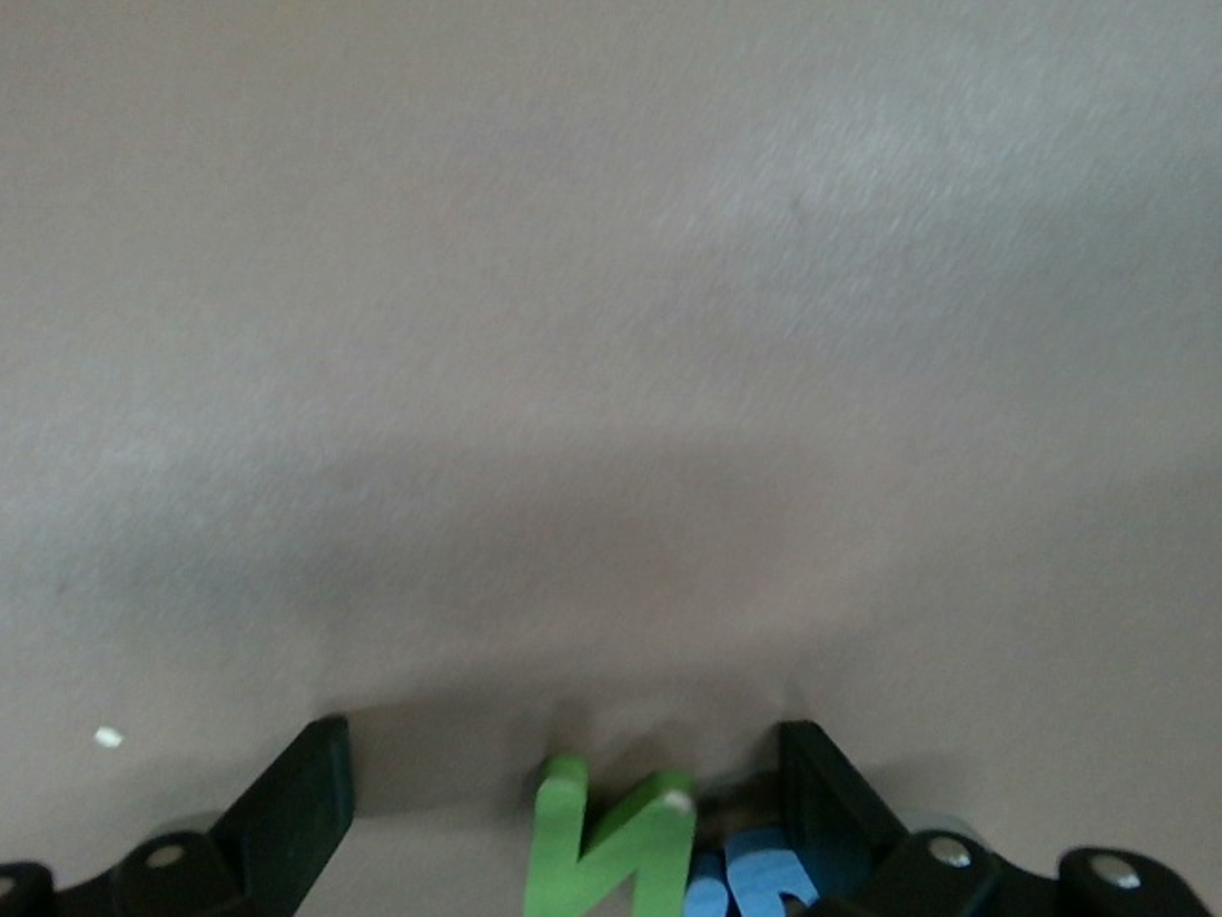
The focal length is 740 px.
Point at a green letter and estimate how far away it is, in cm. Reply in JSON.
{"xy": [608, 845], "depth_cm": 13.8}
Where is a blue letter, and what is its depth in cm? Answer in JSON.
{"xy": [755, 889], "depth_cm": 13.7}
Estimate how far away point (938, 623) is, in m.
0.137
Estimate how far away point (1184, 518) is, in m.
0.132
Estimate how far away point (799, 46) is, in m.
0.127
